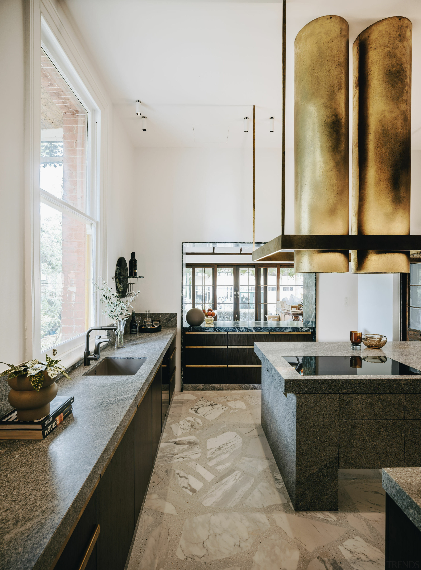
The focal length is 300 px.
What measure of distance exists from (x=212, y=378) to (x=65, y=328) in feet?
7.70

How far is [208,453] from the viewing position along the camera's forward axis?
8.14 feet

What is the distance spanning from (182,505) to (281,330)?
259 cm

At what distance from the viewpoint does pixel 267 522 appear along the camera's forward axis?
5.75ft

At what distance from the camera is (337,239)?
4.97 ft

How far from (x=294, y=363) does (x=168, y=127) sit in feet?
9.88

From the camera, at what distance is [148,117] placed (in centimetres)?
332

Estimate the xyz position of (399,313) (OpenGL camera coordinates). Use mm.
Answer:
(2894, -434, -4594)

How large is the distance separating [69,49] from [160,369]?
2468mm

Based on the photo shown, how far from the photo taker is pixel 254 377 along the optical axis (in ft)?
13.2

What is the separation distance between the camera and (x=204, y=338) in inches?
159

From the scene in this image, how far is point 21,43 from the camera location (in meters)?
1.50

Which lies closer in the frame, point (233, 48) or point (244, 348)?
point (233, 48)

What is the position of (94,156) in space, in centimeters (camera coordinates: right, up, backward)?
(-104, 115, -269)

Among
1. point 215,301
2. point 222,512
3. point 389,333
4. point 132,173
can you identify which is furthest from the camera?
point 215,301

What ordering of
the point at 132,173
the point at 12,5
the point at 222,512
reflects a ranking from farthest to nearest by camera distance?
the point at 132,173, the point at 222,512, the point at 12,5

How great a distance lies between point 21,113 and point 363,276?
5440mm

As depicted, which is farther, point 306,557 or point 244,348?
point 244,348

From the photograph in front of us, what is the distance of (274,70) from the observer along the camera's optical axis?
2.52 metres

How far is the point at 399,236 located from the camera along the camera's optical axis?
1.54 m

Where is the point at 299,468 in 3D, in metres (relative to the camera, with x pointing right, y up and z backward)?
(0.54, -1.12, -1.83)

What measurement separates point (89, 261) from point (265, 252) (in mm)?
1617

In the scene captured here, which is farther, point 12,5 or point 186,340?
point 186,340
